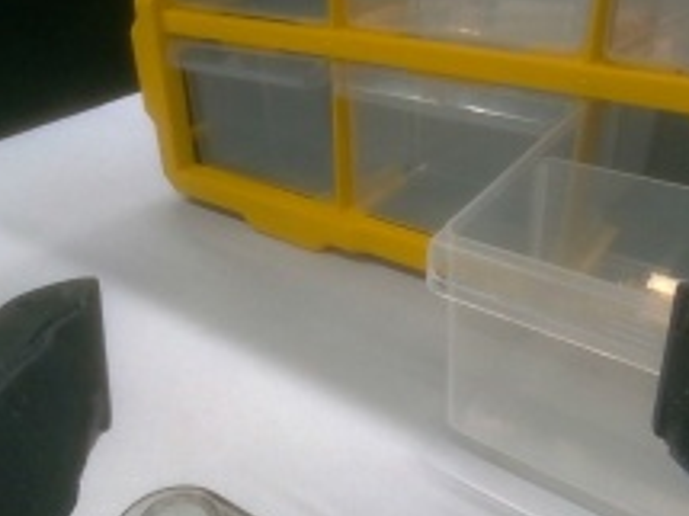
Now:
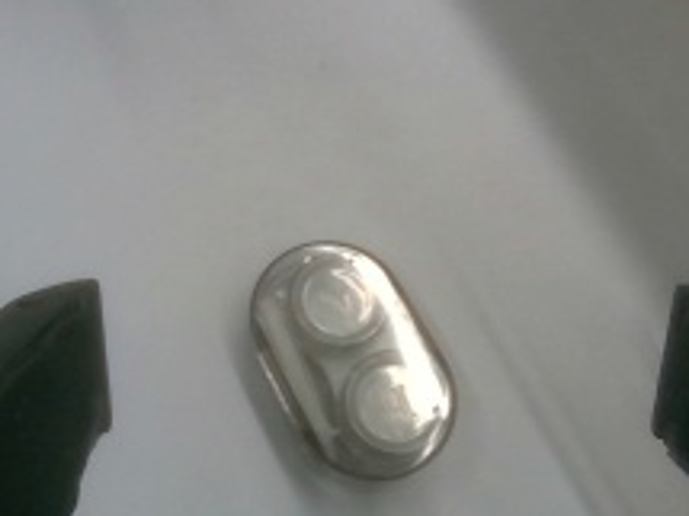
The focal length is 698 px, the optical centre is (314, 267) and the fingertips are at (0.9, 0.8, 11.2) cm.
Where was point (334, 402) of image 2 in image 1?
out of view
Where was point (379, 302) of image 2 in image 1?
[210, 513]
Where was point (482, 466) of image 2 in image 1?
out of view
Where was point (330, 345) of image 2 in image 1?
out of view
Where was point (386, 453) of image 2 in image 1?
out of view
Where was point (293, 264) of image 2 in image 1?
out of view
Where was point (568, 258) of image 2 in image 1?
[351, 444]
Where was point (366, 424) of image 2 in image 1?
out of view
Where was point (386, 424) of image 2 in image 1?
out of view
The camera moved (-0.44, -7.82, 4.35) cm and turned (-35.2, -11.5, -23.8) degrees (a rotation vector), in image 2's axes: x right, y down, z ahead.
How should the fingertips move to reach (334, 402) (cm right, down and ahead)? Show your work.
Match in image 1: out of view, so can't triangulate
Depth ≈ 16.8 cm
Right of the camera = (x − centre x) × depth ÷ focal length = (334 − 314) × 16.8 ÷ 698 = 0.5 cm
Down from the camera = (y − centre y) × depth ÷ focal length = (402 − 267) × 16.8 ÷ 698 = 3.2 cm
Offset = (right, down, depth) − fingertips = (0.5, 3.2, 16.8) − (0.9, 0.8, 11.2) = (-0.4, 2.4, 5.6) cm
Between the fingers? no
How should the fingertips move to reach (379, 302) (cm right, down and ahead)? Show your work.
Match in image 1: (210, 513)
Lens distortion: small
Corrected for the turn = (210, 513) rotated by (35.2, 11.5, 23.8) degrees = (353, 48)
Parallax in y = 48 − 302 = -254 px
Pixels from centre = 48 − 267 = -219 px
Depth = (focal length × move down − pixels from centre × move ahead) ÷ parallax = (698 × (-7.82) − (-219) × 4.35) ÷ (-254) = (-5458.36 − (-952.65)) ÷ (-254) = -4505.71 ÷ (-254) = 17.7 cm
Right of the camera = (x − centre x) × depth ÷ focal length = (379 − 314) × 17.7 ÷ 698 = 1.6 cm
Down from the camera = (y − centre y) × depth ÷ focal length = (302 − 267) × 17.7 ÷ 698 = 0.9 cm
Offset = (right, down, depth) − fingertips = (1.6, 0.9, 17.7) − (0.9, 0.8, 11.2) = (0.7, 0.1, 6.5) cm
Between the fingers? no
